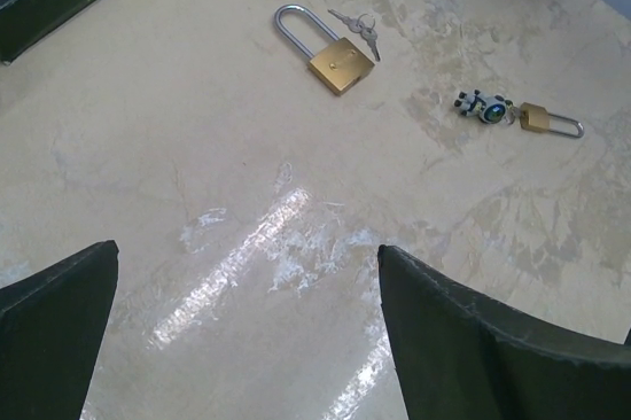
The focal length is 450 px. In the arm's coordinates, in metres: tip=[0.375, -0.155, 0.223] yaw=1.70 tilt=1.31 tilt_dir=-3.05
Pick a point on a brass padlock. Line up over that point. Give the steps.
Brass padlock: at (535, 119)
Where the gripper would land: (214, 341)
Offset right in the image ≈ 0.328 m
Offset up in the image ≈ 0.230 m
Image right, in the arm's axes = (cos(yaw), sin(yaw)) = (cos(1.70), sin(1.70)) = (-0.129, 0.992)
Image up, in the arm's axes = (-sin(yaw), cos(yaw)) = (-0.992, -0.129)
Move = offset right * image right + offset up * image up = 0.328 * (-0.129, 0.992) + 0.230 * (-0.992, -0.129) = (-0.270, 0.296) m
Goal = tip + move = (0.375, -0.155) + (-0.270, 0.296) = (0.105, 0.141) m
Distance to move = sqrt((-0.270)^2 + 0.296^2) = 0.401 m
Lined up to begin with (within 0.02 m)? 0.401 >= 0.02, so no
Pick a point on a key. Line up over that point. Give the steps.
Key: at (353, 24)
Where the gripper would land: (214, 341)
Offset right in the image ≈ 0.135 m
Offset up in the image ≈ 0.335 m
Image right, in the arm's axes = (cos(yaw), sin(yaw)) = (cos(1.70), sin(1.70)) = (-0.129, 0.992)
Image up, in the arm's axes = (-sin(yaw), cos(yaw)) = (-0.992, -0.129)
Move = offset right * image right + offset up * image up = 0.135 * (-0.129, 0.992) + 0.335 * (-0.992, -0.129) = (-0.350, 0.091) m
Goal = tip + move = (0.375, -0.155) + (-0.350, 0.091) = (0.025, -0.064) m
Distance to move = sqrt((-0.350)^2 + 0.091^2) = 0.362 m
Lined up to begin with (within 0.02 m)? 0.362 >= 0.02, so no
